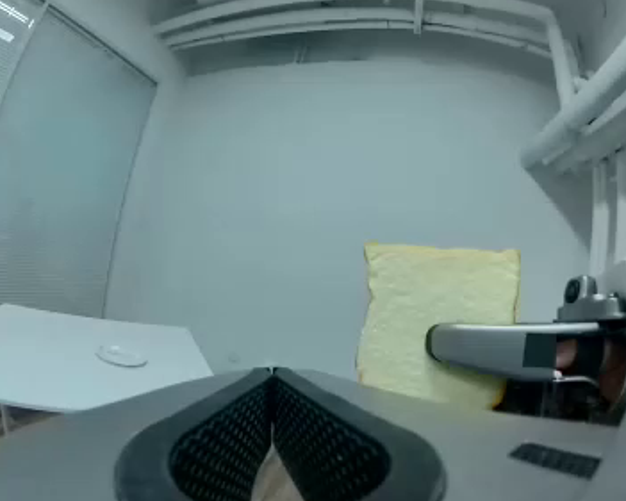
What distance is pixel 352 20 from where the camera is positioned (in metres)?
1.423

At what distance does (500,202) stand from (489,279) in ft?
5.427

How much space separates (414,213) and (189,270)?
1578mm

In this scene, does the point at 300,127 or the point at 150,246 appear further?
the point at 150,246

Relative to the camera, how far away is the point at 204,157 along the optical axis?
1.906m

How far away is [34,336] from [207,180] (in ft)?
5.096

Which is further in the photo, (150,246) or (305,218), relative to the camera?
(150,246)

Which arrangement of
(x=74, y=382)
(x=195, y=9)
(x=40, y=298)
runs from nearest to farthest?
1. (x=74, y=382)
2. (x=40, y=298)
3. (x=195, y=9)

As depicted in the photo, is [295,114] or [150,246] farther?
[150,246]

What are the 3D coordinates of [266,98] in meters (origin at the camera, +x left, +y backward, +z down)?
(0.323, -1.826, -1.148)

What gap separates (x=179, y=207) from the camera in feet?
6.293

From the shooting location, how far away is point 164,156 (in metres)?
1.998

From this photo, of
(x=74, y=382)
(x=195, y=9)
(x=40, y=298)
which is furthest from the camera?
(x=195, y=9)

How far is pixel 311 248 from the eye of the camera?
66.08 inches

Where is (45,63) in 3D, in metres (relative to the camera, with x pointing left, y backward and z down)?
(1.564, -0.903, -1.130)

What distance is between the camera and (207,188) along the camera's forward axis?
1.875m

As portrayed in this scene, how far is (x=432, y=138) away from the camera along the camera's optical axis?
156.5cm

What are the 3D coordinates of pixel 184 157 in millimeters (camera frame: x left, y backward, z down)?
(1035, -1947, -760)

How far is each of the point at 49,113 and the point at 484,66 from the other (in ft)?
9.422

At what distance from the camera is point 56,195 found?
122.7cm

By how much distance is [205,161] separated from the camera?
1.897 meters

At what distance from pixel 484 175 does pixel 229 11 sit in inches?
78.36

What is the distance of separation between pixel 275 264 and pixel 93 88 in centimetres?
178.3
